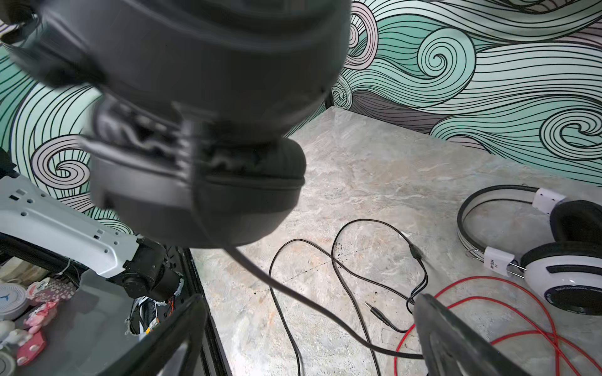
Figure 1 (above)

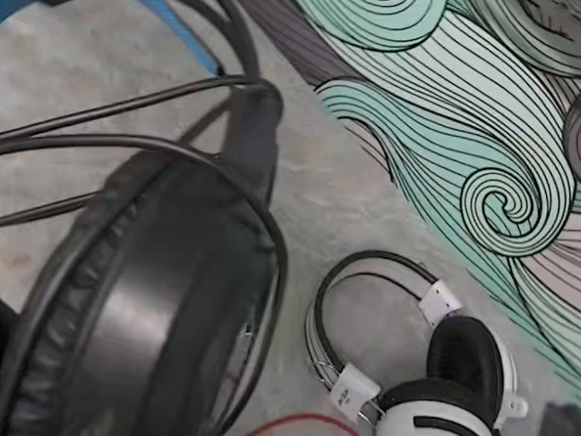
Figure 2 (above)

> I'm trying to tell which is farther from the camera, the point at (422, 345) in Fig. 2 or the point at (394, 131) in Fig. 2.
The point at (394, 131) in Fig. 2
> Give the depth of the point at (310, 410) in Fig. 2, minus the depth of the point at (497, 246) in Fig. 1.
19.4 cm
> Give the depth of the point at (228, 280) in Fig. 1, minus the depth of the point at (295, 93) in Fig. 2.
-30.0 cm
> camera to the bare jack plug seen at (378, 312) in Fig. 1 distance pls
36.6 cm
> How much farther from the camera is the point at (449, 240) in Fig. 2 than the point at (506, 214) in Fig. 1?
37.4 cm
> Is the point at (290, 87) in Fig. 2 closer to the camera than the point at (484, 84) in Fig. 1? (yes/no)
No
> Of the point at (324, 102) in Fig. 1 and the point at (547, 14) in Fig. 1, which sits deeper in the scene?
The point at (324, 102) in Fig. 1
